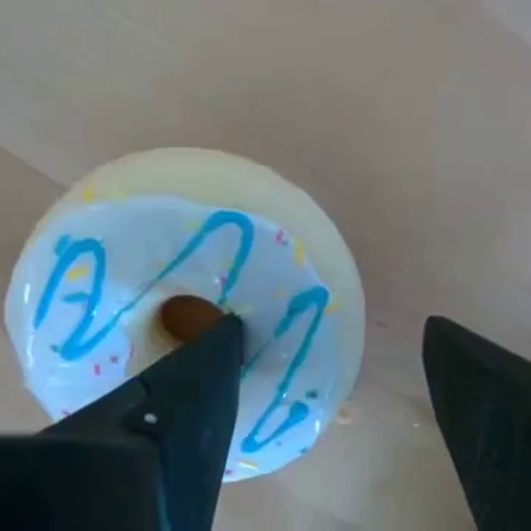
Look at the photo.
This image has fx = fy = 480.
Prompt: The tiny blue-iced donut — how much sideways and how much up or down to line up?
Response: The horizontal and vertical correction to target the tiny blue-iced donut is 3.2 cm left and 3.1 cm up.

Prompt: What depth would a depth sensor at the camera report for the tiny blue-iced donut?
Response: The z-distance from the camera to the tiny blue-iced donut is 9.3 cm.

